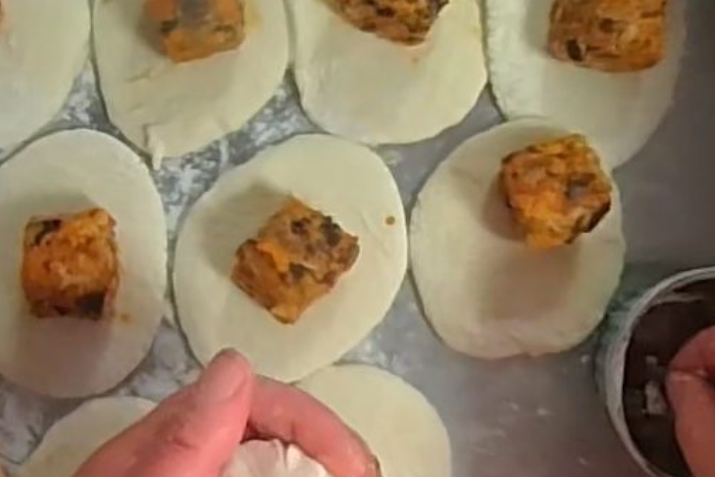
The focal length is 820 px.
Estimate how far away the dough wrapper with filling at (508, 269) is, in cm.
32.0
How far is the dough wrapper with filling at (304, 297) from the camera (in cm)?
32.4
